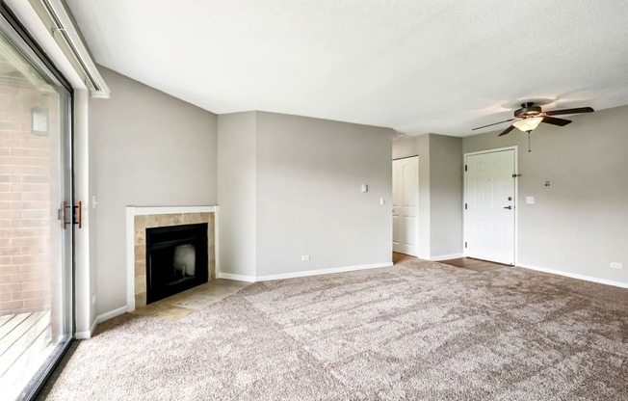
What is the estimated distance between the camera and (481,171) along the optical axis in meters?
5.67

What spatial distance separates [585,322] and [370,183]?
3.09m

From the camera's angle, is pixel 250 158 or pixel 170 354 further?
pixel 250 158

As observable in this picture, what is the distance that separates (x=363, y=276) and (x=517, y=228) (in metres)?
2.90

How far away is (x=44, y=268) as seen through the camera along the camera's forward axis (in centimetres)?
210

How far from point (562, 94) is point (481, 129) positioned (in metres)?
1.81

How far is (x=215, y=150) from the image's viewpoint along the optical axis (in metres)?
4.31

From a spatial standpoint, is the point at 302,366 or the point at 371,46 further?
the point at 371,46

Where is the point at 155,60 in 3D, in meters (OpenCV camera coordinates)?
(-1.42, -1.25, 2.67)

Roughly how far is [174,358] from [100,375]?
44 centimetres

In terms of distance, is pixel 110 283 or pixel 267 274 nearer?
pixel 110 283

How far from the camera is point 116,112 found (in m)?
2.89

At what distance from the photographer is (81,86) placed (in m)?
2.37

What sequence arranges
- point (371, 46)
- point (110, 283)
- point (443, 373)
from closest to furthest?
1. point (443, 373)
2. point (371, 46)
3. point (110, 283)

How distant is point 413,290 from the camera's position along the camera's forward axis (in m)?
3.74

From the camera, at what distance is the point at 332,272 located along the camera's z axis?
466 cm

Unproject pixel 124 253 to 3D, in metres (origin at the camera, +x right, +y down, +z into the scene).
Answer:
(-1.94, 0.55, 3.05)

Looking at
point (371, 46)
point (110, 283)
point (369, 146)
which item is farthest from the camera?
point (369, 146)

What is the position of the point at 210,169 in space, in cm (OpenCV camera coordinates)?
(-146, -44, 420)

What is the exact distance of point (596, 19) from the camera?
205 centimetres

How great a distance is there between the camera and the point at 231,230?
169 inches

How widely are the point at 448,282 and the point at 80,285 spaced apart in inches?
162

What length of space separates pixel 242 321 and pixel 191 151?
2253 millimetres
